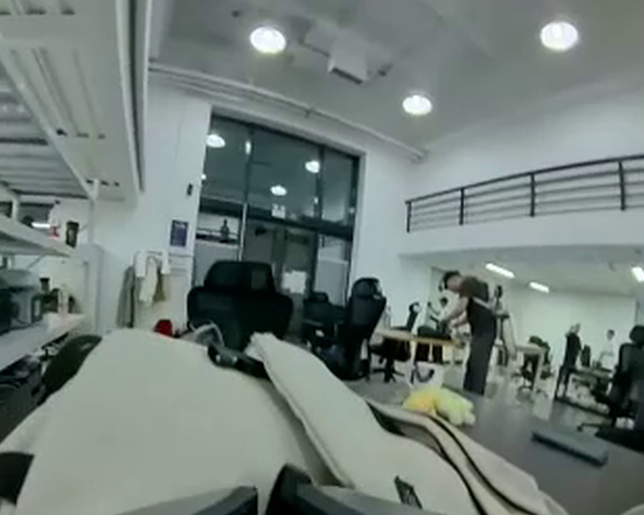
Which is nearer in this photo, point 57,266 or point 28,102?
point 28,102

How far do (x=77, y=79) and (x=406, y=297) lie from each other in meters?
6.789

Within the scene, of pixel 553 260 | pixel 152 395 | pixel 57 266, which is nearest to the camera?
pixel 152 395

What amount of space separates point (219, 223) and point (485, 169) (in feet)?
16.876

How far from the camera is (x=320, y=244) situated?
6711 mm

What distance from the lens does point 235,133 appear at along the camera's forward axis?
19.866ft

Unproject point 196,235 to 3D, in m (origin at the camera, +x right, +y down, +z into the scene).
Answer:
(-2.258, -0.462, 5.491)

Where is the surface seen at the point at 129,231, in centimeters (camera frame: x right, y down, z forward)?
(-317.7, -56.4, 474.7)

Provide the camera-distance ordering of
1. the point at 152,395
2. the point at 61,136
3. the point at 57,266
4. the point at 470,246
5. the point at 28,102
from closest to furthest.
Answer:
1. the point at 152,395
2. the point at 28,102
3. the point at 61,136
4. the point at 57,266
5. the point at 470,246

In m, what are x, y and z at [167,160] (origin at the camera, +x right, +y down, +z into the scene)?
(-2.613, -1.790, 5.126)

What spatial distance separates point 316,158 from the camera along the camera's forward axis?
685.2 centimetres

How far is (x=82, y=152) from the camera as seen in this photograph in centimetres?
325.9

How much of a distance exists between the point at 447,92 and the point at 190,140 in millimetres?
4917

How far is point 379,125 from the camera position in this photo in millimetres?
6972

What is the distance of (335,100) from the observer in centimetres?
637.1

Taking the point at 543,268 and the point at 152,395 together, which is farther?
the point at 543,268

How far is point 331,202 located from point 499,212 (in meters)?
3.295

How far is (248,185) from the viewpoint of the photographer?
6.088 m

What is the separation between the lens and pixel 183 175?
524.4cm

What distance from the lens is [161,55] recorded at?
4852mm

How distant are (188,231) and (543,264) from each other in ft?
21.000

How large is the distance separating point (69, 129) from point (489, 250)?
6.455 metres
